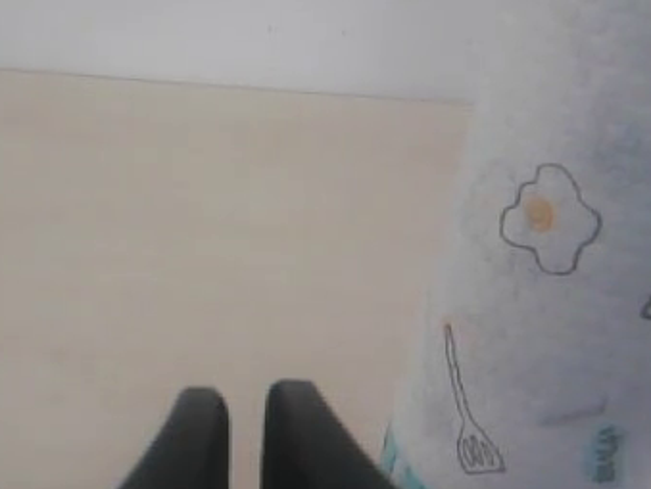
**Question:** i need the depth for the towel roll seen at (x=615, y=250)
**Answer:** 20.8 cm

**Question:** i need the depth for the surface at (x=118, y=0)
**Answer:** 62.6 cm

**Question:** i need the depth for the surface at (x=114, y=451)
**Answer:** 35.6 cm

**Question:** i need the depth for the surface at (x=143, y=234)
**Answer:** 48.6 cm

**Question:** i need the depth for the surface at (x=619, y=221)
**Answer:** 20.5 cm

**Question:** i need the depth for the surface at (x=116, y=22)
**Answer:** 63.5 cm

